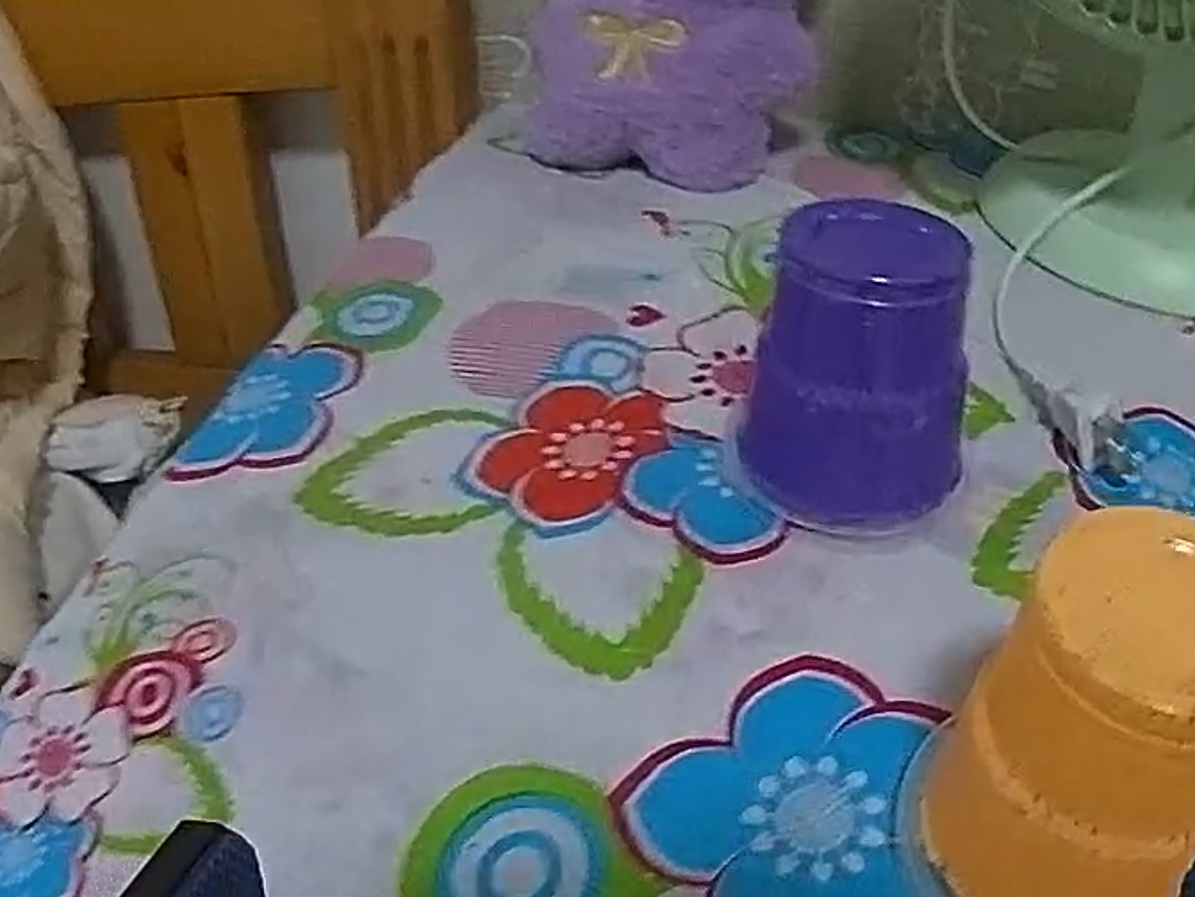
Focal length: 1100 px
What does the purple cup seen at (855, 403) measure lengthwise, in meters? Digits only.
0.093

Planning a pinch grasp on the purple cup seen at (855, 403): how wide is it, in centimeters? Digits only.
5.8

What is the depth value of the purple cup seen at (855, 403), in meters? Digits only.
0.289

